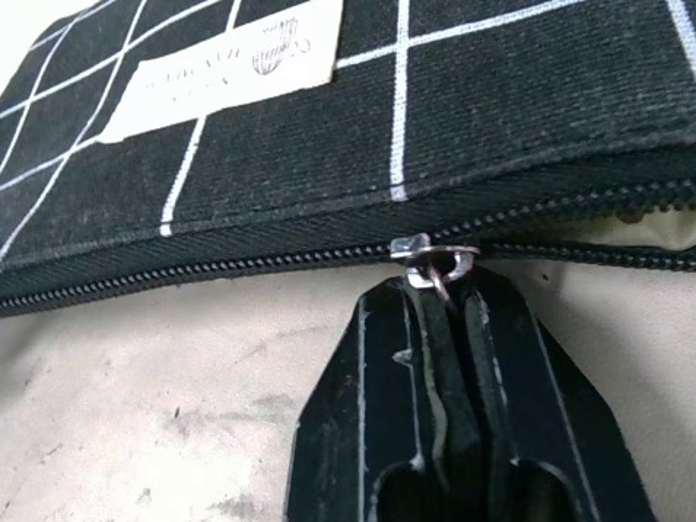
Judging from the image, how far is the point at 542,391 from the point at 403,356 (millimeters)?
16
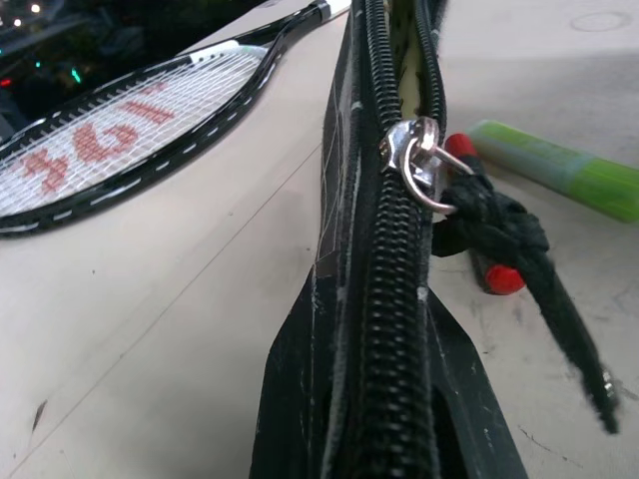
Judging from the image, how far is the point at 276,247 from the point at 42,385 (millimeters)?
142
